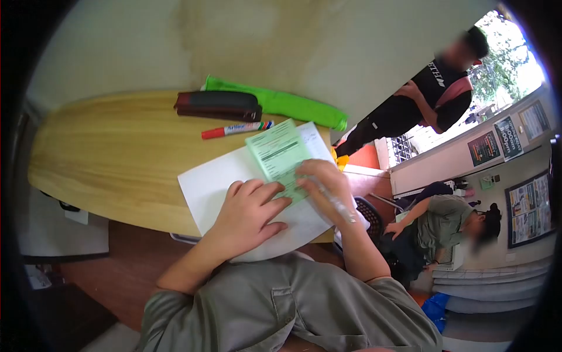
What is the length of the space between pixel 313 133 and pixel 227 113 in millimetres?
183

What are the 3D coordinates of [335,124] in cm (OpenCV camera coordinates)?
(10.9, -13.1, 39.3)

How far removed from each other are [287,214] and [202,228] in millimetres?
150

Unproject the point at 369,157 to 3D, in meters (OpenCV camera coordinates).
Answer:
(0.909, -0.269, 1.855)

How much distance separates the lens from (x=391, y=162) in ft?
5.888

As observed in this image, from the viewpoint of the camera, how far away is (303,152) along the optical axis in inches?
13.87

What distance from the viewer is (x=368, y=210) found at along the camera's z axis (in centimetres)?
113.2

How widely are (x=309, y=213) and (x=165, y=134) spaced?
312 mm

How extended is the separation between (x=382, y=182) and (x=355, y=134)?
2.586ft

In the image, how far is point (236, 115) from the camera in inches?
12.83

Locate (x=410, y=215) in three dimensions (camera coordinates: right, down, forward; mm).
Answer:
(835, 233, 1013)

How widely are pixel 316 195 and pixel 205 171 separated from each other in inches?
7.62

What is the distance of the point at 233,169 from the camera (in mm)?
304

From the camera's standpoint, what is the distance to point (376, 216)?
1.128 metres

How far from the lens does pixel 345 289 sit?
0.210 meters

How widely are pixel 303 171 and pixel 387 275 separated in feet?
0.942

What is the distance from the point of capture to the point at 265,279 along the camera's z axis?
9.00 inches

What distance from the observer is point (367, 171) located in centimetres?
168.3
